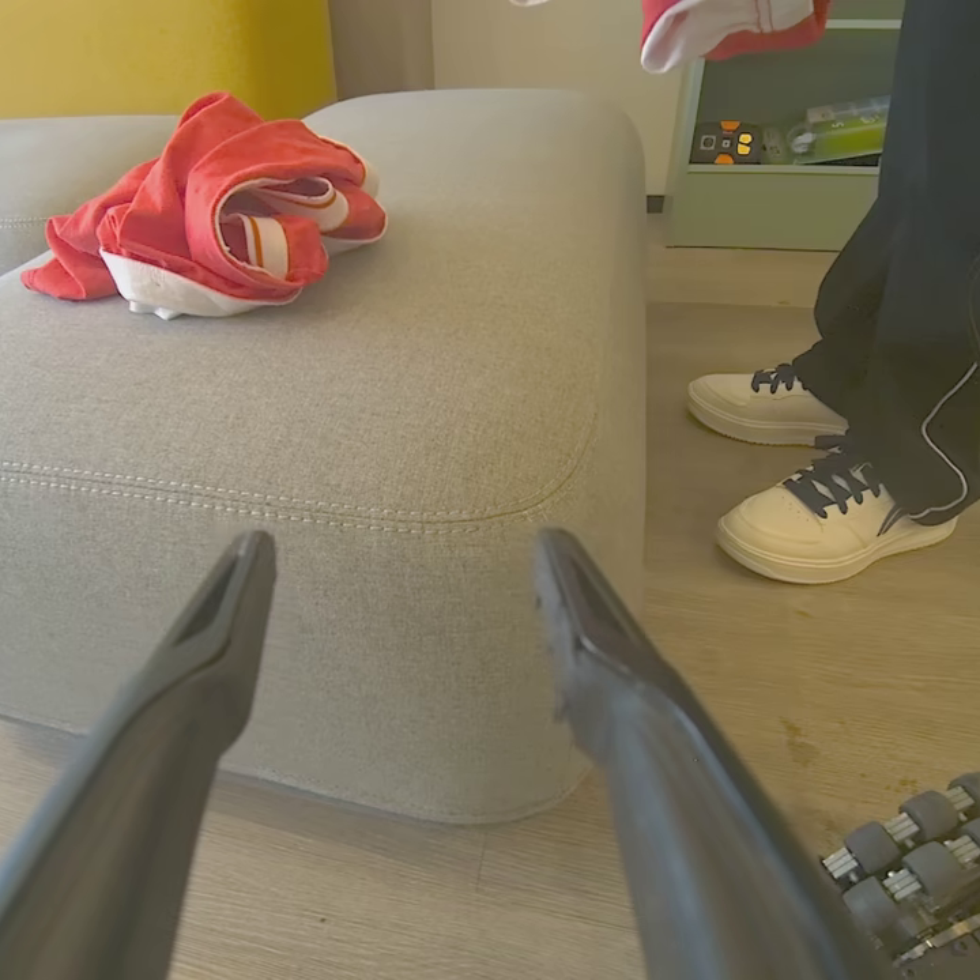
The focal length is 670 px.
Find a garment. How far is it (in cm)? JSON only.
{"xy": [213, 233], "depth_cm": 36.5}
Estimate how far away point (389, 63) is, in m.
1.212
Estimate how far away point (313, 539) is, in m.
0.315
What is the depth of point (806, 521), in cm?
67.2
